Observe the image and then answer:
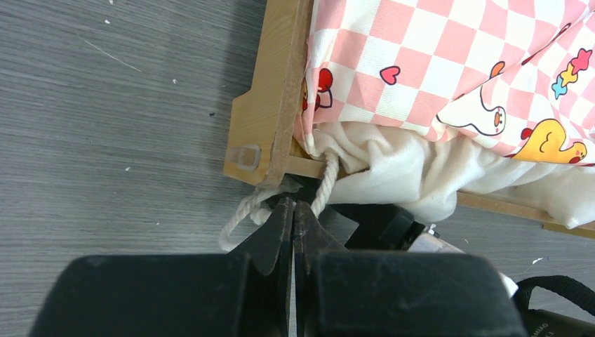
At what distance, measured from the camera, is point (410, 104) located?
0.144m

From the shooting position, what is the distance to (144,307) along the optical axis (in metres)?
0.031

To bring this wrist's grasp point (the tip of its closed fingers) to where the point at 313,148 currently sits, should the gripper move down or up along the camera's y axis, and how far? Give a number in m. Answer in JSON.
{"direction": "up", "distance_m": 0.030}

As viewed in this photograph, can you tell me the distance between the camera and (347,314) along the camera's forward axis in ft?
0.099

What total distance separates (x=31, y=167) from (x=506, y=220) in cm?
50.3

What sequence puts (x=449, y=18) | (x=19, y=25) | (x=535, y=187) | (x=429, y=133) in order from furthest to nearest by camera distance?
(x=535, y=187) > (x=19, y=25) > (x=429, y=133) > (x=449, y=18)

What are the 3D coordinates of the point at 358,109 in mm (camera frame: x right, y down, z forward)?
(30, -30, 149)

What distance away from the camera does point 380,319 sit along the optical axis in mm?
30

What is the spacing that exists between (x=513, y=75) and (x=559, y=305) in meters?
0.472

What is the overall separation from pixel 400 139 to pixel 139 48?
0.190 meters

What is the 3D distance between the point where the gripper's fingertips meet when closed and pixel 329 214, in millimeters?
142

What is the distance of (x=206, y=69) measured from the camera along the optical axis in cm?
23.5

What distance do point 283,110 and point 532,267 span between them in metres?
0.482

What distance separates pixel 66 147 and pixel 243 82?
0.433 feet

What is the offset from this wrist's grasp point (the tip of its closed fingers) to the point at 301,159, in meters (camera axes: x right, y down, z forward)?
(0.005, -0.024, 0.011)

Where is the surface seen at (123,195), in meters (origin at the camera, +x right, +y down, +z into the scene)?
(-0.123, 0.018, 0.215)

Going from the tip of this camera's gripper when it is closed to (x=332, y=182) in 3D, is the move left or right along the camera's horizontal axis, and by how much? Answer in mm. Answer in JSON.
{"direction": "right", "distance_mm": 22}

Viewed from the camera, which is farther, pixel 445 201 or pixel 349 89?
pixel 445 201

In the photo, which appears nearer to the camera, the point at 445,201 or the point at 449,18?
the point at 449,18

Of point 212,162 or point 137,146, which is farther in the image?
point 212,162

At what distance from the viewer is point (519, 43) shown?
5.76 inches

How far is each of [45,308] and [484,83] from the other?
0.196 meters

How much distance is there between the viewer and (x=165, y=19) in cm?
22.1

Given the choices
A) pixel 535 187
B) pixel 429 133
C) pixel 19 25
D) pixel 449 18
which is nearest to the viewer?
pixel 449 18

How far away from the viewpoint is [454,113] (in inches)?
6.41

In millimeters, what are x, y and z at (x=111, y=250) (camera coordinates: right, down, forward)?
(-131, 57, 213)

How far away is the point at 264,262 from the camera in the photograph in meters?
0.072
